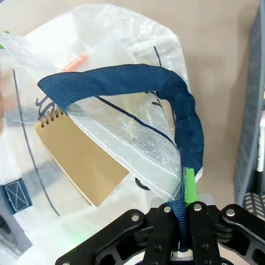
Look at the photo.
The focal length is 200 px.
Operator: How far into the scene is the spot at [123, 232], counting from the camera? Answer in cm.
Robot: 8.9 cm
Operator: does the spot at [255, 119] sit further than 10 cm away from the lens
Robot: Yep
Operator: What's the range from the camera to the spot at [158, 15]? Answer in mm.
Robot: 294 mm
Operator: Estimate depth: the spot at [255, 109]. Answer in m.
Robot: 0.178 m
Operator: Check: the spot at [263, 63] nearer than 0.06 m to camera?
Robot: Nope
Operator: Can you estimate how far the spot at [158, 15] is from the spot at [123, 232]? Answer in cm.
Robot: 32.2 cm
